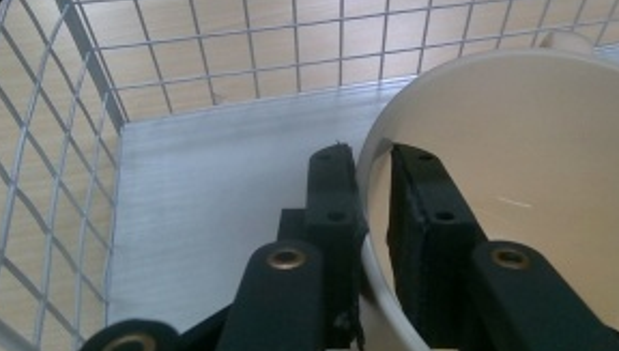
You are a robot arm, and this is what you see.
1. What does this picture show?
A black gripper is positioned with its fingers on either side of the rim of a cream-coloured cup or bowl in a wire basket.
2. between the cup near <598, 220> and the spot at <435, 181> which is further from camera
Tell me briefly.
Looks like the cup near <598, 220>.
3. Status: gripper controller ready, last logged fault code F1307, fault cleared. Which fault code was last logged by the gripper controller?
Fault code F1307.
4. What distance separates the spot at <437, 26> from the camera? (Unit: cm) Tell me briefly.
Depth: 33 centimetres.
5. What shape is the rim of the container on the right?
The rim is round.
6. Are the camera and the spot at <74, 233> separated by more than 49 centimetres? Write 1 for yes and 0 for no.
0
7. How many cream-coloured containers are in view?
There is one cream-coloured container.
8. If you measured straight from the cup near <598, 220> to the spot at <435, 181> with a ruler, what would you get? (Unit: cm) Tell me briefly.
11 centimetres
